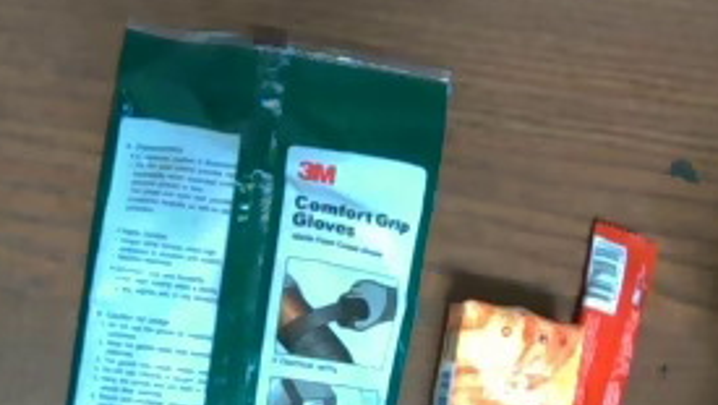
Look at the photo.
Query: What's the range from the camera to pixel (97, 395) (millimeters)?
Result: Roughly 317 mm from the viewpoint.
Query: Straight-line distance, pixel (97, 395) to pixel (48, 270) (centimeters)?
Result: 5.5 cm
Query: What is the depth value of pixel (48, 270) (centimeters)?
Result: Depth: 33.3 cm.
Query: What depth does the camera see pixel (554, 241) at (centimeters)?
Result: It's 38.3 cm away.
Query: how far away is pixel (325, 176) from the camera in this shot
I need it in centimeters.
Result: Somewhere near 35.0 cm.
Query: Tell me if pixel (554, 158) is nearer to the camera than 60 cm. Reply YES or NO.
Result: YES
